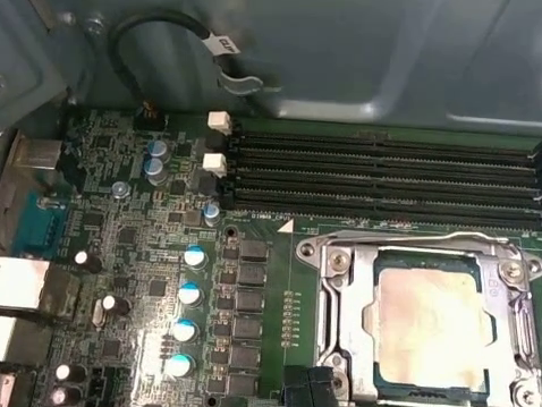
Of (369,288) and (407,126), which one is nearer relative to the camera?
(369,288)

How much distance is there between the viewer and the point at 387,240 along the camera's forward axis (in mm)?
183

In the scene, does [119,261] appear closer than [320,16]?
No

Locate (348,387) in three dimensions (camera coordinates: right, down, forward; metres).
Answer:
(0.028, 0.066, 0.160)

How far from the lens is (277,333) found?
172 mm

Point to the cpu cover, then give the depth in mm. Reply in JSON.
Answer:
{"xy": [518, 322], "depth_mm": 169}

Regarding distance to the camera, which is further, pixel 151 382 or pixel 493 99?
pixel 493 99

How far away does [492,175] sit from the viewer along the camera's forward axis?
195 millimetres

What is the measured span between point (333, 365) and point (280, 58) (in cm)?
12.0

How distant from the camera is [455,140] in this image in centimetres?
20.3

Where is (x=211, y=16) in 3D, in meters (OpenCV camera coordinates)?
(-0.021, -0.067, 0.161)

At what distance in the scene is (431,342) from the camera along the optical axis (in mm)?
163

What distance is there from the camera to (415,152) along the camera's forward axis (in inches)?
7.83

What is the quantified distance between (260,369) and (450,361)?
0.070m

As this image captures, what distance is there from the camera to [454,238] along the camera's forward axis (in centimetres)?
18.5

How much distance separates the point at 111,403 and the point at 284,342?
6.7 centimetres

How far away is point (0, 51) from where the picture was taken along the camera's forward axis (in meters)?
0.132

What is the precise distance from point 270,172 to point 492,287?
10.1 centimetres
